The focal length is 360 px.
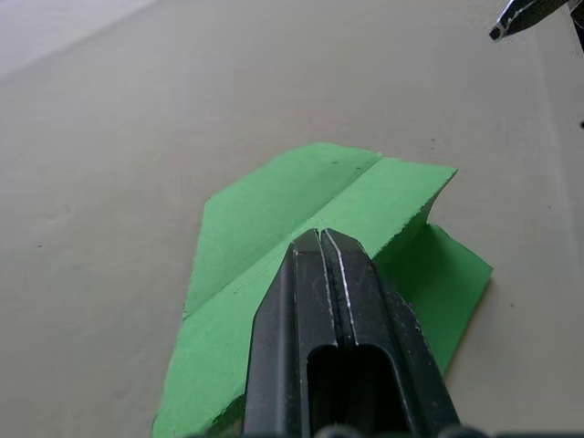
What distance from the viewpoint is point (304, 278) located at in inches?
2.68

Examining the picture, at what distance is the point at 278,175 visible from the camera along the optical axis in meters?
0.157

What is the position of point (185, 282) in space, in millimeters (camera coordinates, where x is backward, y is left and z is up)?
(-129, 38, -23)

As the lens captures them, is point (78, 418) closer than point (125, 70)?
Yes

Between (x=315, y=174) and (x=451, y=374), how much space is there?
95 mm

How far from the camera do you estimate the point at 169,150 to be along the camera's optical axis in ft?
0.538

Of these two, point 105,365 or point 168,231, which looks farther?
point 168,231

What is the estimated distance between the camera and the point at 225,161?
0.545ft

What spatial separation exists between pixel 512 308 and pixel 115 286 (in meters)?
0.162

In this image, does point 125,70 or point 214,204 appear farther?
point 125,70

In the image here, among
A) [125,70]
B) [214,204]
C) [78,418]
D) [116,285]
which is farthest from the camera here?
[125,70]

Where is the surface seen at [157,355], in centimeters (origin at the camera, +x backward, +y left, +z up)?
(-11.2, 4.2, -4.3)

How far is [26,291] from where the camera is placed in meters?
0.116

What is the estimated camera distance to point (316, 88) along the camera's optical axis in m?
0.217

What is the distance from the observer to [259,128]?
0.184 metres

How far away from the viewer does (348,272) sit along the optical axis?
0.069m

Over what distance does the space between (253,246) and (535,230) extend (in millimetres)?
155

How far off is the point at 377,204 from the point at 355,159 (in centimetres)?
3.7

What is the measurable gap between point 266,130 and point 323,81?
0.064 meters

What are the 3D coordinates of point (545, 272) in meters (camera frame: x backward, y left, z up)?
(-0.173, -0.124, -0.026)

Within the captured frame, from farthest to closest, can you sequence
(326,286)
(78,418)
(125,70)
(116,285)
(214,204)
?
(125,70)
(214,204)
(116,285)
(78,418)
(326,286)

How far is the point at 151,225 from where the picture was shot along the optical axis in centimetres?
13.9

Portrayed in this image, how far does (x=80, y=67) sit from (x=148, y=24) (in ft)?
0.193
